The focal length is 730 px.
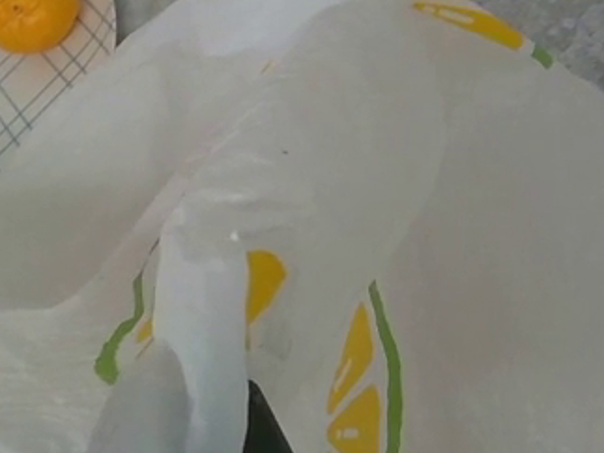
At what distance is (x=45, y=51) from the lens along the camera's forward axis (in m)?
0.448

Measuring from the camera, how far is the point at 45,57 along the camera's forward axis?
447 millimetres

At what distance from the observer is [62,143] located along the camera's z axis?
27.3cm

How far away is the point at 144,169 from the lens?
0.862 ft

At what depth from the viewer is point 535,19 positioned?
0.353m

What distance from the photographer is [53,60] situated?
0.444m
